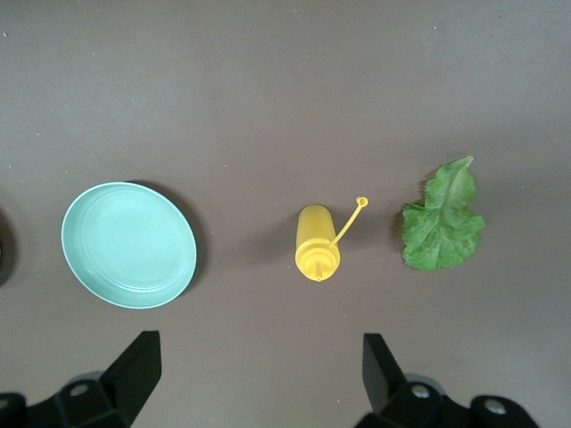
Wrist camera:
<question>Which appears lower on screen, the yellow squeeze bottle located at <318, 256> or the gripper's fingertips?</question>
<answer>the gripper's fingertips</answer>
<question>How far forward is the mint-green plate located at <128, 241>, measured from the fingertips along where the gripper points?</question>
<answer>14.0 in</answer>
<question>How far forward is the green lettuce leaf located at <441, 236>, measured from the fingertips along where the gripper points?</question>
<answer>12.7 in</answer>
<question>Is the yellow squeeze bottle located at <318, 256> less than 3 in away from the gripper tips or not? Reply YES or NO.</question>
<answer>NO</answer>
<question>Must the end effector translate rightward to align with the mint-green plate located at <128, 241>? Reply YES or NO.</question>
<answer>NO</answer>
